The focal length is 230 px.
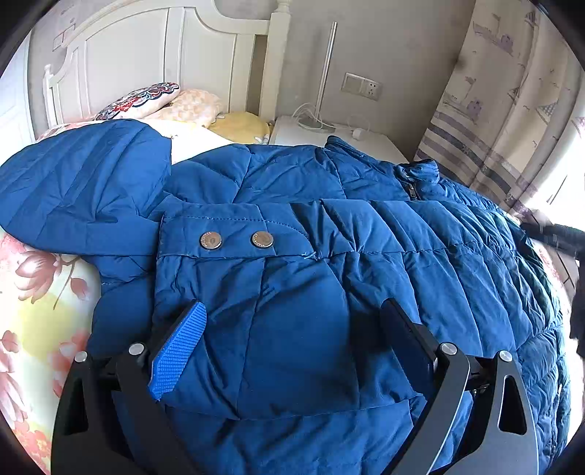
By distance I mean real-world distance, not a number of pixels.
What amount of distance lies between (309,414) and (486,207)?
1.244 ft

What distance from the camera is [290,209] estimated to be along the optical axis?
163 millimetres

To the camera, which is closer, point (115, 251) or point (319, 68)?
point (115, 251)

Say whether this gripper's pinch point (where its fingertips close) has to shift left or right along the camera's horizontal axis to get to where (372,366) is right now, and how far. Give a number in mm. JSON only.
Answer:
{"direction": "right", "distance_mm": 40}

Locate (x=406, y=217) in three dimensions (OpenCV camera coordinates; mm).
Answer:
(95, -20, 175)

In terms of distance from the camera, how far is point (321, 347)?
103mm

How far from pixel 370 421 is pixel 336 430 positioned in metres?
0.018

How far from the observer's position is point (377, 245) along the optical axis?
0.149m

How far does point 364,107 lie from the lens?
0.826 metres

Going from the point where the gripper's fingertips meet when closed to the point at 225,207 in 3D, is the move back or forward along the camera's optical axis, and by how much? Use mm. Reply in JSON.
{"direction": "forward", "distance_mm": 23}

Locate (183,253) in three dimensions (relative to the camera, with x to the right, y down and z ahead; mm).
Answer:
(-65, 7, 121)

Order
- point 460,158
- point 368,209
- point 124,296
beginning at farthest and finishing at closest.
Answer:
point 460,158, point 368,209, point 124,296

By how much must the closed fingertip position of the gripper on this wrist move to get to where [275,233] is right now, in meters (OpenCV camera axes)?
(-0.012, -0.040, 0.011)

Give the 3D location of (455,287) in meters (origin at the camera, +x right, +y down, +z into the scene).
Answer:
(0.116, 0.033, 0.131)

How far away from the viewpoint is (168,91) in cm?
55.4

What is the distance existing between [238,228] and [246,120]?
755 mm

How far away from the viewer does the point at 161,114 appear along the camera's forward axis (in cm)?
53.1

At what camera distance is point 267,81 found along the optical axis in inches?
28.27

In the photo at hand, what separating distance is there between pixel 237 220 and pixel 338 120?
916 millimetres

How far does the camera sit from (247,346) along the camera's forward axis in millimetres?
99

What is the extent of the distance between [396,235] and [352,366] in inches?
4.06

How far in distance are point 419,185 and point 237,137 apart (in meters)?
0.589

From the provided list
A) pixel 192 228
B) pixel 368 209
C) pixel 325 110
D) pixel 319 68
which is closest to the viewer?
pixel 192 228

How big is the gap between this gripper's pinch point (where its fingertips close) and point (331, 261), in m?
0.033

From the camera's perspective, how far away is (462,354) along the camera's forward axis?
60mm

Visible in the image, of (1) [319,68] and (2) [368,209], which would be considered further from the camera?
(1) [319,68]
